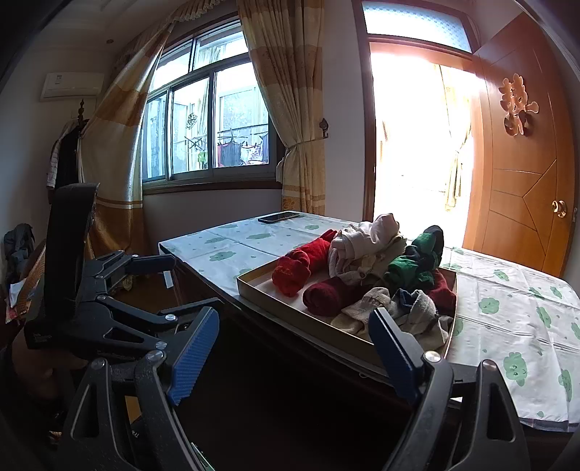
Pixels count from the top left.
1. Where in the image can you see a bright red roll?
(297, 266)
2. Where in the image do you see the shallow beige drawer tray, and how far from the camera (in cm)?
(300, 319), 27.2 cm
3. Estimate how far from the lens the spot at pixel (465, 252) is. Use cm. Use a full sentence.
The photo places the spot at pixel (465, 252) at a depth of 49.2 cm.
4. Locate a dark red roll with one point.
(326, 295)
5. Is the spot at pixel (172, 231) or is the spot at pixel (322, 332) the farther one from the camera? Use a full sentence.
Of the spot at pixel (172, 231) and the spot at pixel (322, 332), the more remote from the camera is the spot at pixel (172, 231).
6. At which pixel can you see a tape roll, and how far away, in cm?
I can't tell, because I don't see any tape roll.
